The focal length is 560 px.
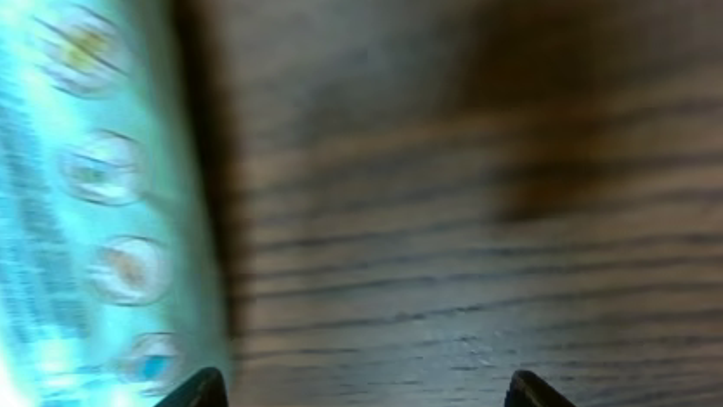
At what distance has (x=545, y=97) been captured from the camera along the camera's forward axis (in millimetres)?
109

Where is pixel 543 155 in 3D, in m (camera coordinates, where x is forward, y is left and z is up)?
(0.113, -0.037, 0.010)

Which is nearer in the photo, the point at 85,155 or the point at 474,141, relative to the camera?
the point at 85,155

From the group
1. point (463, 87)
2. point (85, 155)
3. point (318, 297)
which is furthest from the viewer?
point (318, 297)

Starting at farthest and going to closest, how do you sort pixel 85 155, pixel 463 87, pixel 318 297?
pixel 318 297, pixel 463 87, pixel 85 155

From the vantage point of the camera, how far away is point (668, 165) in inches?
4.34

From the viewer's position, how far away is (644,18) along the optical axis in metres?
0.101

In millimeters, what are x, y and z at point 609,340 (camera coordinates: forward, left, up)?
(127, -56, -31)

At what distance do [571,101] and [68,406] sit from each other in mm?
109

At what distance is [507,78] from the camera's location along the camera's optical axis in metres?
0.109

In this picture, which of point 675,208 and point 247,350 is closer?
point 675,208

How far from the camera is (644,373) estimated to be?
128 millimetres

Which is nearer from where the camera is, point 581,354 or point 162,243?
point 162,243

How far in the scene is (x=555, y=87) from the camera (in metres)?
0.108

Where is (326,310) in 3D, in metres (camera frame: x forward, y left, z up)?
(0.135, 0.008, -0.026)

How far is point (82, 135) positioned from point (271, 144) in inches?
1.62

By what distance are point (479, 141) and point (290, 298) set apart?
0.191ft

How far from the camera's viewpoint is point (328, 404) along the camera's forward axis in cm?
14.6

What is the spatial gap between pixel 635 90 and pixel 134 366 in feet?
0.349

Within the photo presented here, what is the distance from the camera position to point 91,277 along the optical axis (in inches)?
3.78

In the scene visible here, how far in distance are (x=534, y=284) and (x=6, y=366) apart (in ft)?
0.342

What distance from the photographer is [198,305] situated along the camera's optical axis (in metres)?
0.113
